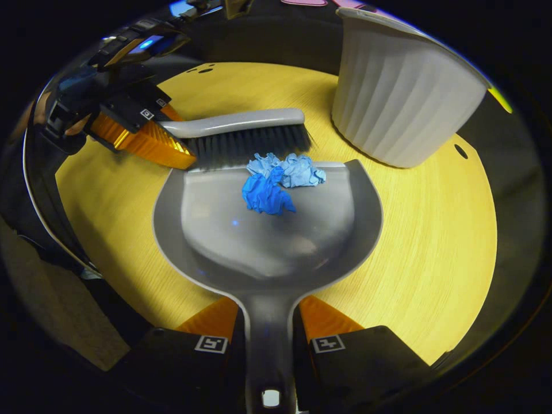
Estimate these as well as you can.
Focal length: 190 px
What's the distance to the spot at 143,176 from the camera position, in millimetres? 228 mm.
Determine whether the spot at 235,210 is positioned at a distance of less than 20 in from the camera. Yes.
